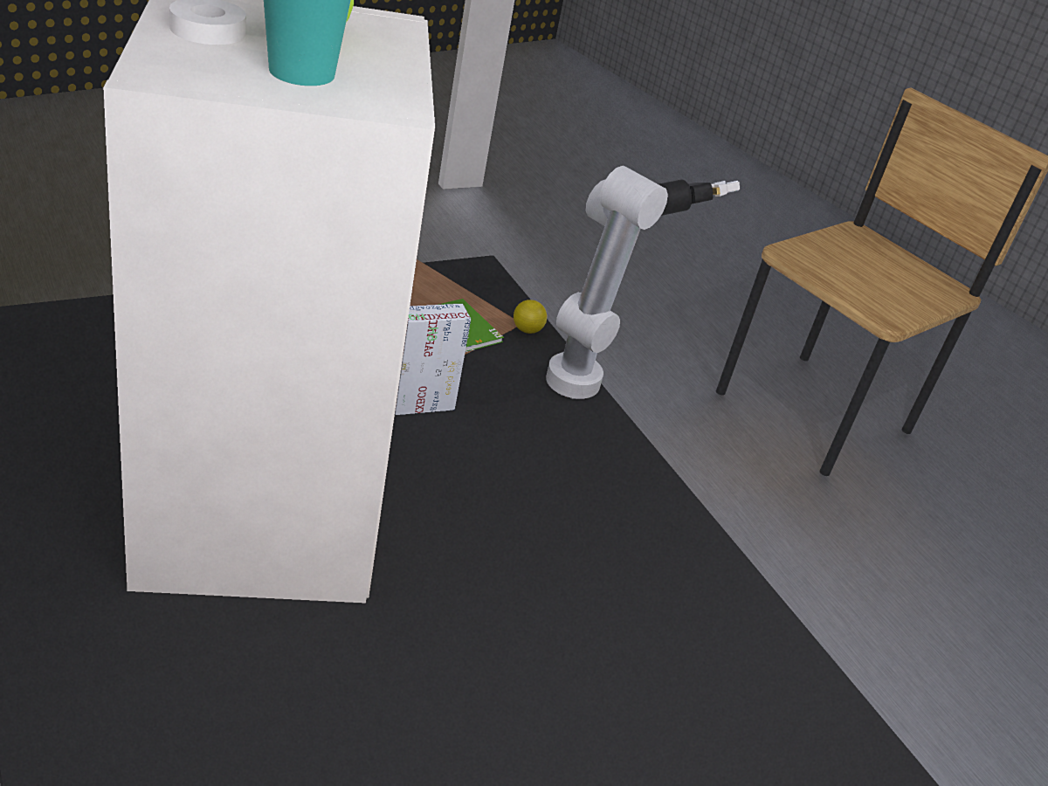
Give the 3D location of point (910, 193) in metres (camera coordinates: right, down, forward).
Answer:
(1.017, -0.525, 2.938)

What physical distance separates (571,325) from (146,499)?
0.722 m

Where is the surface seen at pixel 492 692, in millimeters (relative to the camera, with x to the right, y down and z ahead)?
(-36, 345, 1287)

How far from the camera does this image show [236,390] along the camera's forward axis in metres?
1.146

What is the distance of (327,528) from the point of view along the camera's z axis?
1.277m

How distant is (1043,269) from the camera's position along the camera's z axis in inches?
146.59

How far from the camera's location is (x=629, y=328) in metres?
3.314

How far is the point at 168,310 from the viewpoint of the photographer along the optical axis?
108.0 cm

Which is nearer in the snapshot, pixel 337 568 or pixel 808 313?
pixel 337 568

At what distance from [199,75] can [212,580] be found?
59.8 cm

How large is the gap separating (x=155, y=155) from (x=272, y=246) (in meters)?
0.131

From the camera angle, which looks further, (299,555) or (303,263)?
(299,555)

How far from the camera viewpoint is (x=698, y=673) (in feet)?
4.475

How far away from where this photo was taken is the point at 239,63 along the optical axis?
1.033 meters

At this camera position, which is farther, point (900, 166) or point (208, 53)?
point (900, 166)

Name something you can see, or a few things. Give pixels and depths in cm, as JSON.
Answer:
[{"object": "box", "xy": [432, 358], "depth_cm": 161.3}, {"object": "ball", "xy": [530, 316], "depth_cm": 185.4}]

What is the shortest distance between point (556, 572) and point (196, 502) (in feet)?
1.563

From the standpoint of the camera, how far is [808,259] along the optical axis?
286.1cm
